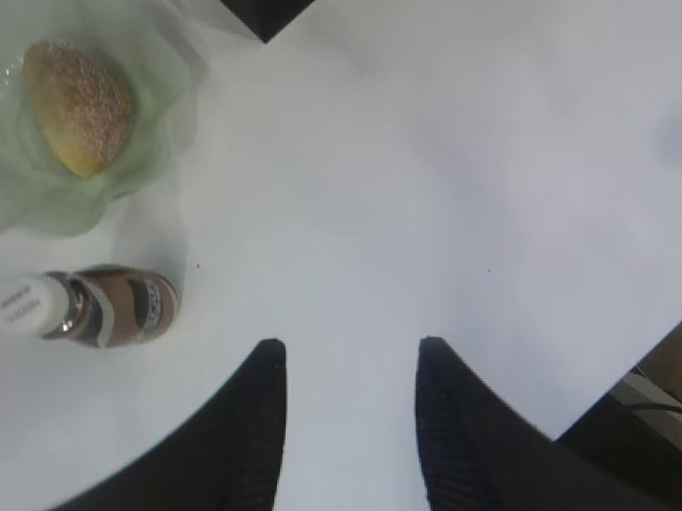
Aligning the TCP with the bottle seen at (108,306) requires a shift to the left.
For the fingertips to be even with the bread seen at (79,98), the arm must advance 29.1 cm.
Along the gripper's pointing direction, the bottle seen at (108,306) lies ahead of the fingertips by 17.5 cm.
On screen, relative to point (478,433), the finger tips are higher.
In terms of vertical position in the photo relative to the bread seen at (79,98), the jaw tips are further down.
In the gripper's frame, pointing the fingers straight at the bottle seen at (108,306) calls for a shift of 14.1 cm left and 7.7 cm down.
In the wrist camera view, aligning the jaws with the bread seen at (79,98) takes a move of 19.4 cm left and 3.0 cm up.
